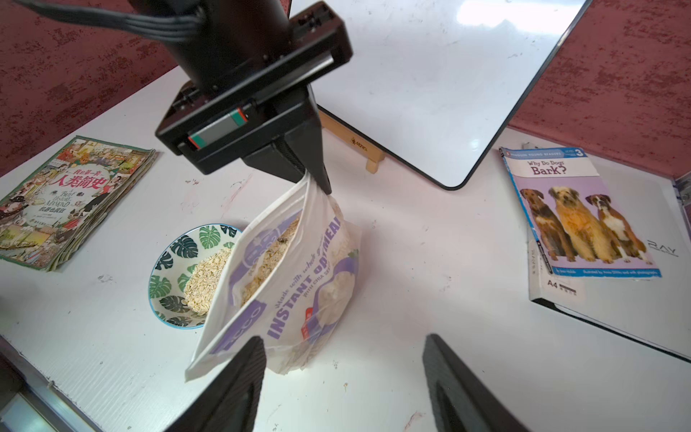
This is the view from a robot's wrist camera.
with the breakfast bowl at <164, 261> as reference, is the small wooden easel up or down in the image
up
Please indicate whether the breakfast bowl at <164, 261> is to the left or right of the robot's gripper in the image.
left
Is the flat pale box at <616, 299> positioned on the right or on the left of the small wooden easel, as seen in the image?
right
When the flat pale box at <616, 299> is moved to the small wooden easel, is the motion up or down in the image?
up
